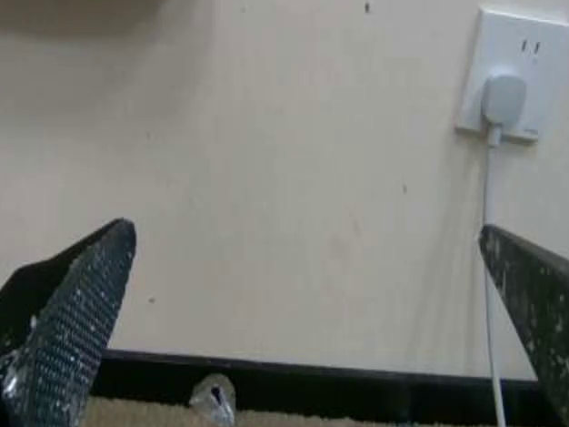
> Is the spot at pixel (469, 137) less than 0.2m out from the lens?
No.
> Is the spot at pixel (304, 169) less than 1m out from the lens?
Yes.
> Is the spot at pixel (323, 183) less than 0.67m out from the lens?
Yes.
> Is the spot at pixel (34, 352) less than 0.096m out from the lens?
Yes.
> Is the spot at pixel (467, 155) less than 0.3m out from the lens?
No.
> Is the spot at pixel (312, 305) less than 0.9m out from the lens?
Yes.
